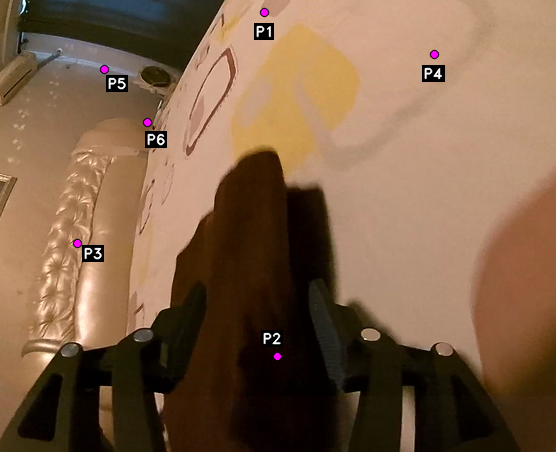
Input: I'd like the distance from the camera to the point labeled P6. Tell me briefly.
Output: 1.90 meters, roughly.
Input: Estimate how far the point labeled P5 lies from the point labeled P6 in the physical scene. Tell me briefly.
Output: approx 1.24 meters
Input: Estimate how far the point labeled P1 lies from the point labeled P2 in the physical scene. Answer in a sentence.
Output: My estimate is 0.52 meters.
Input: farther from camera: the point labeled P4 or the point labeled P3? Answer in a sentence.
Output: I'd go with the point labeled P3.
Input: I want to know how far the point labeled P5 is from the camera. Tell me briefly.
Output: Roughly 2.04 meters from the viewpoint.
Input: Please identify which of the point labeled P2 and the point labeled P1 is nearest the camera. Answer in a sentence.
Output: I'd say the point labeled P2.
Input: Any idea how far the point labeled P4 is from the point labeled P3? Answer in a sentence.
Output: That's roughly 1.50 meters.
